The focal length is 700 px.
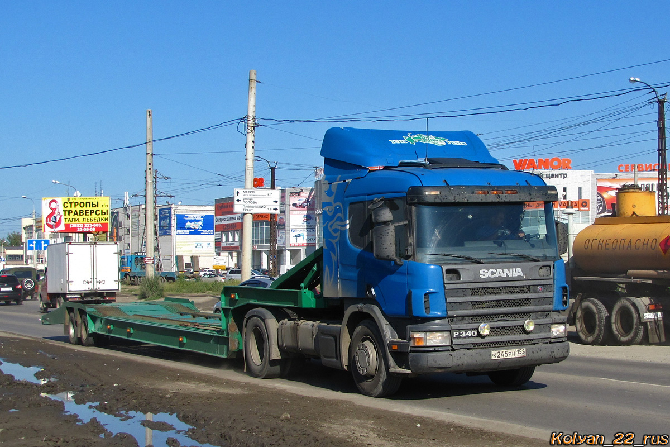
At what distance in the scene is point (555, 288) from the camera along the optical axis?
336 inches

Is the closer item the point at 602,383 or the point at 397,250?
the point at 397,250

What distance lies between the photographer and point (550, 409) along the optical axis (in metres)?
8.07

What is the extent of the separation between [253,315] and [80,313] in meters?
6.67

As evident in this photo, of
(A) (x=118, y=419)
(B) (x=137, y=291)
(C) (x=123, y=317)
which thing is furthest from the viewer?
(B) (x=137, y=291)

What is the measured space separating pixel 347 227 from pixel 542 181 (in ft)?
8.56

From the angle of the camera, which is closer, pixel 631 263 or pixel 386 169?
pixel 386 169

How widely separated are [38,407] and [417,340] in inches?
186

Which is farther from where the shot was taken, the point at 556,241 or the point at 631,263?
the point at 631,263

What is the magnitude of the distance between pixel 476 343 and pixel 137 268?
196 feet

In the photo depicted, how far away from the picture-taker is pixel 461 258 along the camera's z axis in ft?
26.6

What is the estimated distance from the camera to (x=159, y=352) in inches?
588

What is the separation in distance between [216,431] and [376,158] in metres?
4.27

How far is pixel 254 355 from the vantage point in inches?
441

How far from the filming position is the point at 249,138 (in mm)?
22750

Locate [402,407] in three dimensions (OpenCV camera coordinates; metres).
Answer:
(0.81, 2.18, 8.27)

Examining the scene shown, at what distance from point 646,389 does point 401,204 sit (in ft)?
14.4

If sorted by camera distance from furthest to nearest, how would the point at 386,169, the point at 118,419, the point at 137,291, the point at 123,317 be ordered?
the point at 137,291 → the point at 123,317 → the point at 386,169 → the point at 118,419

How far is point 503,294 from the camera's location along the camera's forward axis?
8.19 m

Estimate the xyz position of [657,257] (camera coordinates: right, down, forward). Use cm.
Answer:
(687, 72, 1481)

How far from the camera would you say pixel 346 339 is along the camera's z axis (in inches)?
363

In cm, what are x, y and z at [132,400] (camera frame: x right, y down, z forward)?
(-257, 225, 882)

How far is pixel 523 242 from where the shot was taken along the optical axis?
8.52 m
